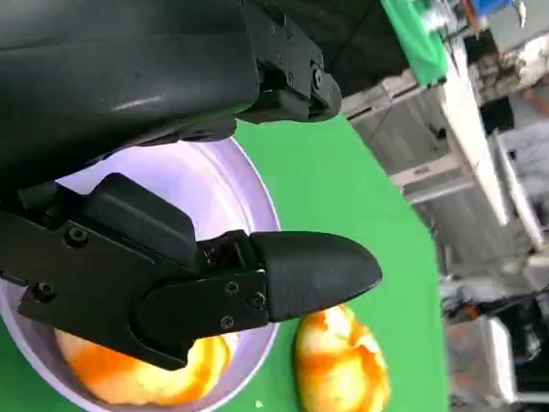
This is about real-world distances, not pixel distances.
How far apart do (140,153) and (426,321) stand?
0.478 m

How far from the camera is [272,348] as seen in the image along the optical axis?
296 millimetres

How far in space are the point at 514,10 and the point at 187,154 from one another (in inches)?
46.89

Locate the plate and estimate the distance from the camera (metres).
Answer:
(253, 192), 0.300 metres

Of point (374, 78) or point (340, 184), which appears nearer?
point (340, 184)

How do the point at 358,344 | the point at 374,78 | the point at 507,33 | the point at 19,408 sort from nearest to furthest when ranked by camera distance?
the point at 19,408 → the point at 358,344 → the point at 374,78 → the point at 507,33

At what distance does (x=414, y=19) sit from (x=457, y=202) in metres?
3.764

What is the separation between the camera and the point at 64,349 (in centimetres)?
16.6

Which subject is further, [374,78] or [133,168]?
[374,78]

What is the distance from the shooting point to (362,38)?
0.883 m

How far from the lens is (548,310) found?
257.4 centimetres

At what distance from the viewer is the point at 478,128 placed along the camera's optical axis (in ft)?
4.606

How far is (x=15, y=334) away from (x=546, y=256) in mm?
2830

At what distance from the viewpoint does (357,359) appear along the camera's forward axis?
0.976 feet

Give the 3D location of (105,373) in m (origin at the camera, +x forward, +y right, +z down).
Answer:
(0.165, -0.075, 0.075)

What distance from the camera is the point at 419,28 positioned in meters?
0.850

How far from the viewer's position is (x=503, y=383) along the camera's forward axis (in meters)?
1.802

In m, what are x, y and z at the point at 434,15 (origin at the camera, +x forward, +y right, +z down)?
(0.871, 0.366, -0.439)
